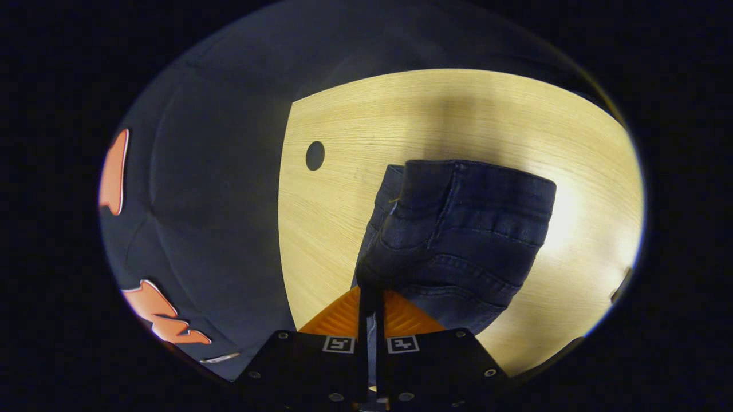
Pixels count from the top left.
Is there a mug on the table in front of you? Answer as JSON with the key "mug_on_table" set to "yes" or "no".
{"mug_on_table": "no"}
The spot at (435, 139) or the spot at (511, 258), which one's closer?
Going with the spot at (511, 258).
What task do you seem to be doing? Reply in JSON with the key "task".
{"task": "folding or handling a pair of dark jeans on a table"}
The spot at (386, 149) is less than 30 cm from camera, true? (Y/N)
Y
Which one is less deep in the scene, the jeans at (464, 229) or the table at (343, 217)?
That would be the jeans.
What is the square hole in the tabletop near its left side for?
The hole is round, not square; possibly for cables.
